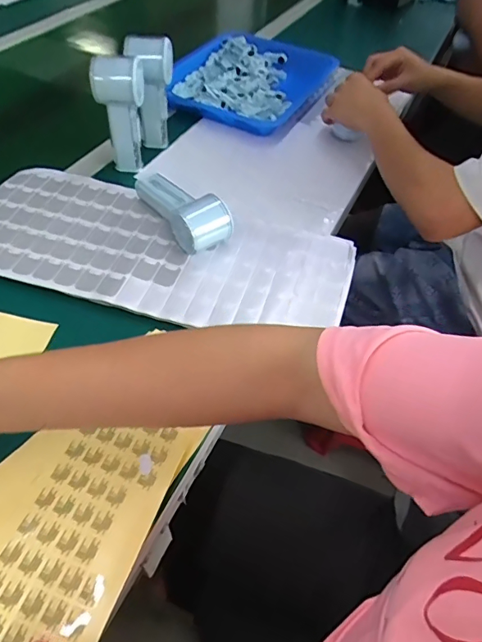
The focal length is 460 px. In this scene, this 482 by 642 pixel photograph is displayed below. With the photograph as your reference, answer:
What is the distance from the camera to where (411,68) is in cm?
73.1

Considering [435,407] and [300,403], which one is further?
[300,403]

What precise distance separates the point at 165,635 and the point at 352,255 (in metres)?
0.78

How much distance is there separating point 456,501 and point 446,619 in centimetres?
9.2

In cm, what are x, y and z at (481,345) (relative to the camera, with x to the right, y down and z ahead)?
(14.5, 1.5, 27.7)

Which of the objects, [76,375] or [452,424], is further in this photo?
[76,375]

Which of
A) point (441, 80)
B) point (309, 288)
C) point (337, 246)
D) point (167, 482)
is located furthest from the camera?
point (441, 80)

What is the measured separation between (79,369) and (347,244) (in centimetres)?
39.0

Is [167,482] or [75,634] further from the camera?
[167,482]

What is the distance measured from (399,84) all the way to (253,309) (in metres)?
0.49

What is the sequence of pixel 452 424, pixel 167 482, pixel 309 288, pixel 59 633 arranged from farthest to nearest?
pixel 309 288, pixel 167 482, pixel 59 633, pixel 452 424

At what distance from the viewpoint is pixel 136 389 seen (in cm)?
34.0

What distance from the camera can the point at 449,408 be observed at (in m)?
0.26

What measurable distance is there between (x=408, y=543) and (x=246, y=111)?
0.69m

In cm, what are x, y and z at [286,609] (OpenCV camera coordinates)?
(4.6, 29.3, 46.6)

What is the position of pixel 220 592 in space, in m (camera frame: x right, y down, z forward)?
(-0.022, 0.286, 0.484)

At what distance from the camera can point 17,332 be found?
49.6cm

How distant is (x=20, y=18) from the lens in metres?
1.22

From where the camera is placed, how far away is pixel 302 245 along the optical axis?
58.2 centimetres

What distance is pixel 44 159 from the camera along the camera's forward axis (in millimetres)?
1094

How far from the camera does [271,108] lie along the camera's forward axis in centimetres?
78.5

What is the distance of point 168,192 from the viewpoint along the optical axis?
1.956ft

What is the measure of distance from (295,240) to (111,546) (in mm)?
398
